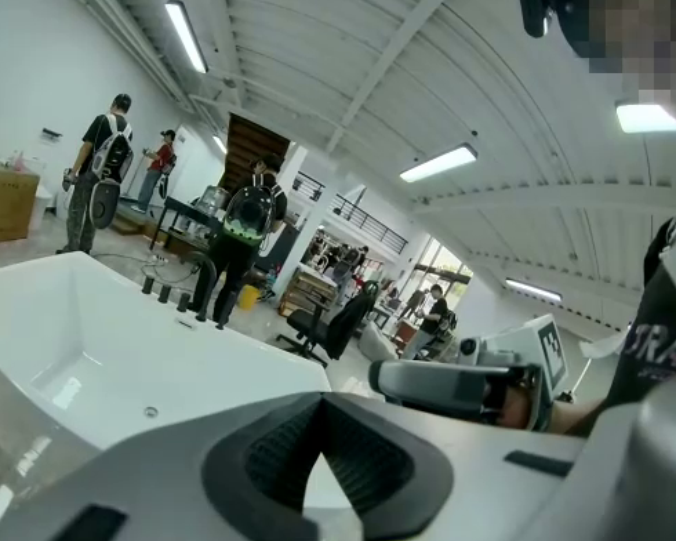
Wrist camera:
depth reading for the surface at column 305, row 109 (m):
2.35
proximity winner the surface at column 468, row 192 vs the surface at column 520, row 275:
surface at column 468, row 192
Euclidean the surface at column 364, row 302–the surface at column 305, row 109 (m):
2.51
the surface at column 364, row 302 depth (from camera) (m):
1.59
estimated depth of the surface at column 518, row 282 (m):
2.73
